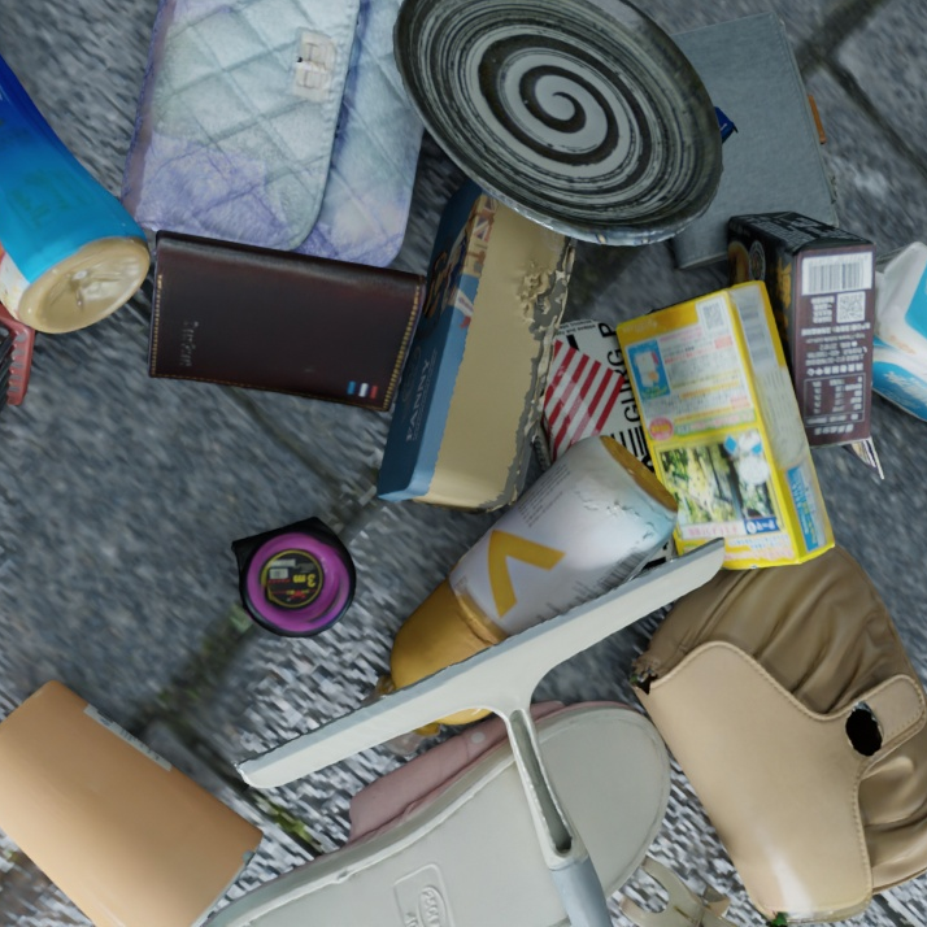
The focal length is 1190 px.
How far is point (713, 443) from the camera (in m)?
0.597
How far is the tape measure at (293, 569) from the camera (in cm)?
59.5
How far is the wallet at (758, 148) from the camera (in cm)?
69.2
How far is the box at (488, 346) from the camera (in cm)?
60.5
